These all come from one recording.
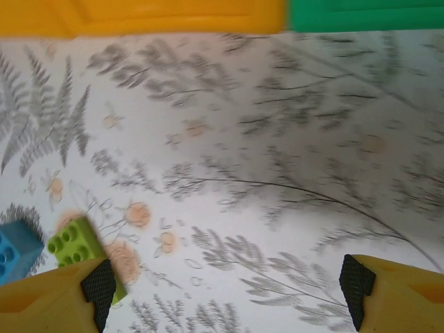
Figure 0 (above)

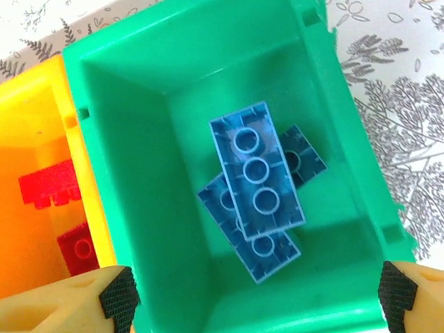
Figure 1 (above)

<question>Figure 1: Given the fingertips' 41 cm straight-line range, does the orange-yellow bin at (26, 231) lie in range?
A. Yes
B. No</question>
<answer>A</answer>
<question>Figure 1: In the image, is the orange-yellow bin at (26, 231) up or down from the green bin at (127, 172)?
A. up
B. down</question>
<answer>B</answer>
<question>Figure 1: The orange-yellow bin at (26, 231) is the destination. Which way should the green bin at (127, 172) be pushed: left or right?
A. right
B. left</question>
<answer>B</answer>
